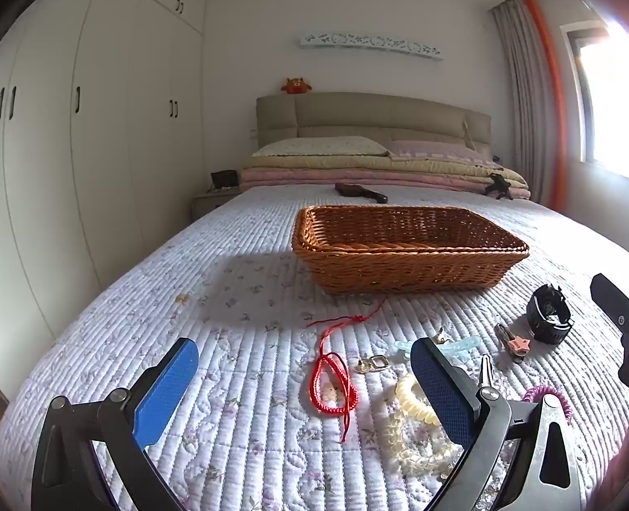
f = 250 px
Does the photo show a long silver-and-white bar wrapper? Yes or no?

no

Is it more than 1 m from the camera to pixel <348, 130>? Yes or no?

yes

